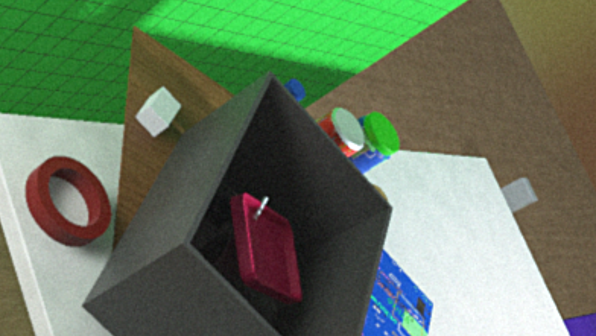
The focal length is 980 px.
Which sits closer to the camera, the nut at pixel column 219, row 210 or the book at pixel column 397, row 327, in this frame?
Looks like the nut.

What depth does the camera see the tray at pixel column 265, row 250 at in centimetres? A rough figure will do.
125cm from the camera.

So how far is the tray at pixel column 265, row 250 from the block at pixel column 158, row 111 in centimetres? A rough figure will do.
Best guess: 24cm.

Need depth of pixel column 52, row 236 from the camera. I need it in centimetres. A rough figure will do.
The depth is 109cm.

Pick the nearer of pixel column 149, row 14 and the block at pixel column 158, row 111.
Pretty sure it's the block at pixel column 158, row 111.

